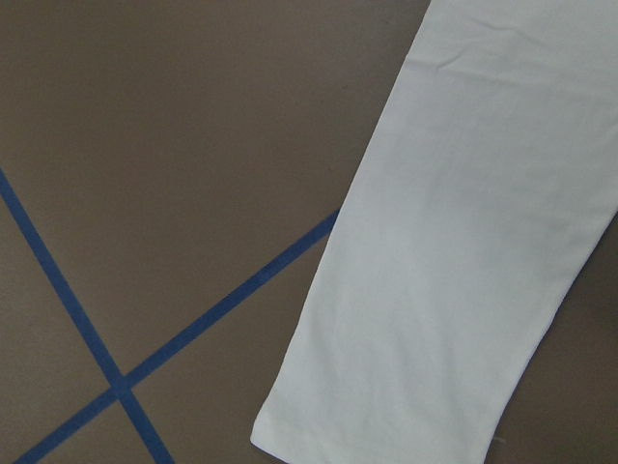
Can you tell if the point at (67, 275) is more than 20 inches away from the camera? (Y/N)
N.
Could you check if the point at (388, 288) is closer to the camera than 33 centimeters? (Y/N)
Y.
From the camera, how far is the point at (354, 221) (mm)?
276 millimeters.
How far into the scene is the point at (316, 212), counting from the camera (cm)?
28.1 centimeters.
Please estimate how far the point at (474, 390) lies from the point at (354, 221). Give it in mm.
115 millimeters.
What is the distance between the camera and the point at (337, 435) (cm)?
24.4 centimeters.
